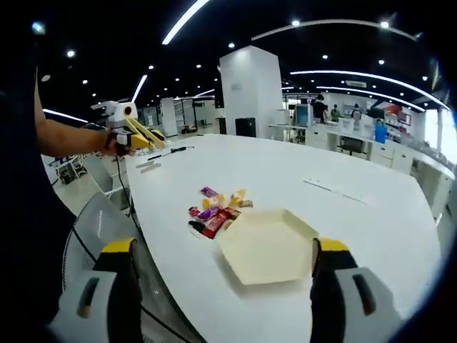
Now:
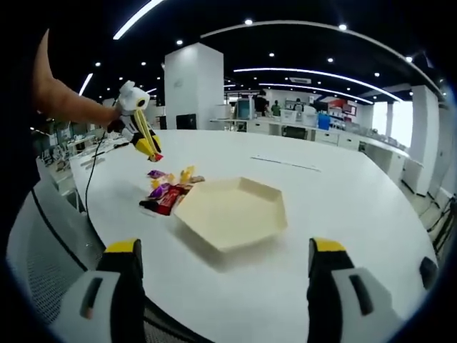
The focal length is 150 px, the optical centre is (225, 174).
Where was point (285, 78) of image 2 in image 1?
[342, 82]
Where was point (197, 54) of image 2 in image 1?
[251, 57]
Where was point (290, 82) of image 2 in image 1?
[346, 85]
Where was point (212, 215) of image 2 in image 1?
[250, 247]
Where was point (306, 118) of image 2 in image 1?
[363, 129]
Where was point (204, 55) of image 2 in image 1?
[258, 58]
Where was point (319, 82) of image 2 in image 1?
[374, 86]
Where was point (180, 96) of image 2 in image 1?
[238, 99]
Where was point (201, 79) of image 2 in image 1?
[258, 83]
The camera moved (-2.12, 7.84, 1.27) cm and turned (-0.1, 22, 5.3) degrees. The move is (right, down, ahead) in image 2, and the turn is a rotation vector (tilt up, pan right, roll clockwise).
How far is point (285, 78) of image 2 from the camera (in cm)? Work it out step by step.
In image 1: (342, 82)
Lens distortion: too large to triangulate
Depth by eye ≈ 501.6 cm
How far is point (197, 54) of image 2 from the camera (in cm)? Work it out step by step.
In image 1: (251, 57)
Lens distortion: too large to triangulate
Depth by eye ≈ 227.9 cm
